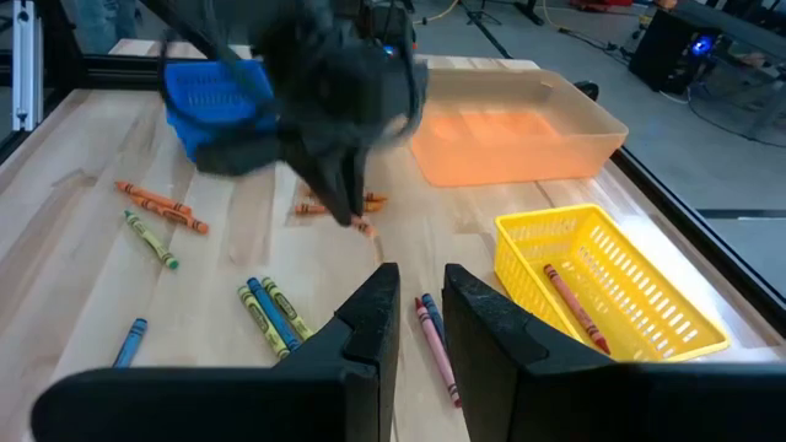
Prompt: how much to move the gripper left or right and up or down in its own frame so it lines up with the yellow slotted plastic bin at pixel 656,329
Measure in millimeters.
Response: right by 202 millimeters, down by 138 millimeters

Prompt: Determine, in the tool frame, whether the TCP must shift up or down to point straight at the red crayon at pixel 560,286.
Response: down

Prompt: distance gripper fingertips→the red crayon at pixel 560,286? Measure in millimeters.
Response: approx. 289 millimeters

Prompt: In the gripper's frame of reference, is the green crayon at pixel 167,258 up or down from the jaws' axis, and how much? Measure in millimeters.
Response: down by 94 millimeters

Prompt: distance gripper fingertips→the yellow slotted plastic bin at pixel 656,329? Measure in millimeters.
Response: approx. 298 millimeters

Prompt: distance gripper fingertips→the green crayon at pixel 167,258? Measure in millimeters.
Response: approx. 303 millimeters

